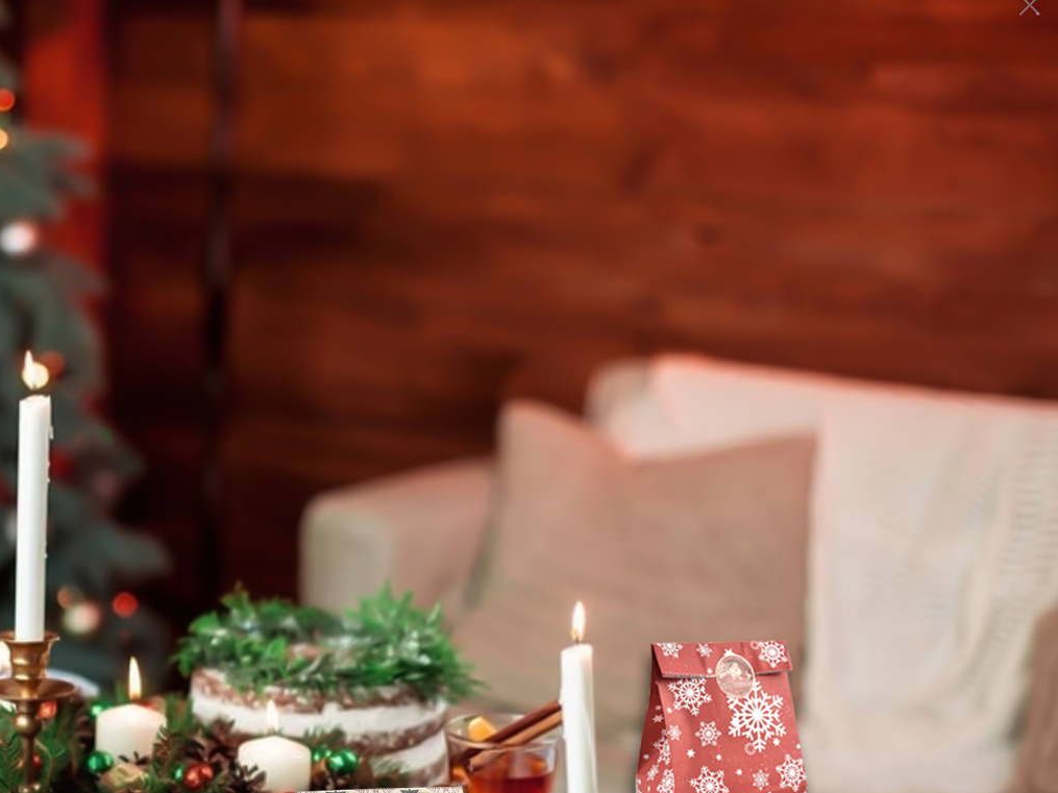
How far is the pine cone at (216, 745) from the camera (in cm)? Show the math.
Endpoints: (214, 720), (214, 777)
Real span ≈ 4.4 cm
Span in pixels = 777 - 720 = 57 px
Focal length ≈ 2870 px
Depth = focal length × real span / span in pixels = 2870 × 4.4 / 57 = 221.5 cm
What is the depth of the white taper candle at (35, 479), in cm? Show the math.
Endpoints: (37, 361), (29, 642)
Real span ≈ 20.3 cm
Span in pixels = √((37 - 29)² + (642 - 361)²) = 281 px
Depth = focal length × real span / span in pixels = 2870 × 20.3 / 281 = 207.3 cm
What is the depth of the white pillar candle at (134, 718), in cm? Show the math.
Endpoints: (140, 674), (95, 749)
Real span ≈ 6.8 cm
Span in pixels = √((140 - 95)² + (749 - 674)²) = 87 px
Depth = focal length × real span / span in pixels = 2870 × 6.8 / 87 = 224.3 cm
